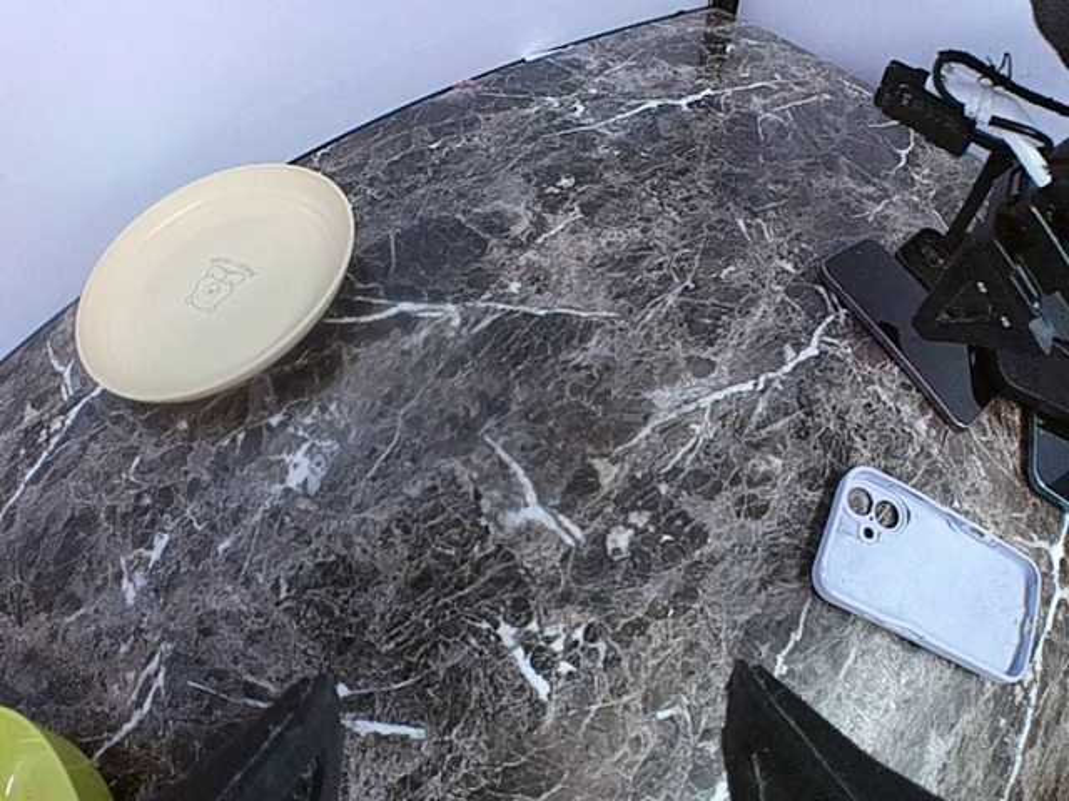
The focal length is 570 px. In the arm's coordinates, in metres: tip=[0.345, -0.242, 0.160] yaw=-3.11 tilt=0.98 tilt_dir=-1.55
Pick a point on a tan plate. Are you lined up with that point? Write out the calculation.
Tan plate: pixel (224, 274)
Spot straight below the gripper: (526, 717)
Gap right in the image ~ -0.197 m
Gap up in the image ~ 0.250 m
Image right, in the arm's axes = (cos(yaw), sin(yaw)) = (cos(-3.11), sin(-3.11)) = (-1.000, -0.032)
Image up, in the arm's axes = (-sin(yaw), cos(yaw)) = (0.032, -1.000)
Move = gap right * image right + gap up * image up = -0.197 * (-1.000, -0.032) + 0.250 * (0.032, -1.000) = (0.205, -0.244) m
Goal = tip + move = (0.345, -0.242) + (0.205, -0.244) = (0.550, -0.486) m
Length of the move = sqrt(0.205**2 + (-0.244)**2) = 0.319 m
Lined up (within 0.02 m)? 0.319 >= 0.02, so no
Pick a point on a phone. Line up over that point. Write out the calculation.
Phone: pixel (904, 563)
Spot straight below the gripper: (526, 717)
Gap right in the image ~ 0.197 m
Gap up in the image ~ 0.056 m
Image right, in the arm's axes = (cos(yaw), sin(yaw)) = (cos(-3.11), sin(-3.11)) = (-1.000, -0.032)
Image up, in the arm's axes = (-sin(yaw), cos(yaw)) = (0.032, -1.000)
Move = gap right * image right + gap up * image up = 0.197 * (-1.000, -0.032) + 0.056 * (0.032, -1.000) = (-0.195, -0.062) m
Goal = tip + move = (0.345, -0.242) + (-0.195, -0.062) = (0.150, -0.304) m
Length of the move = sqrt((-0.195)**2 + (-0.062)**2) = 0.205 m
Lined up to begin with (within 0.02 m)? 0.205 >= 0.02, so no
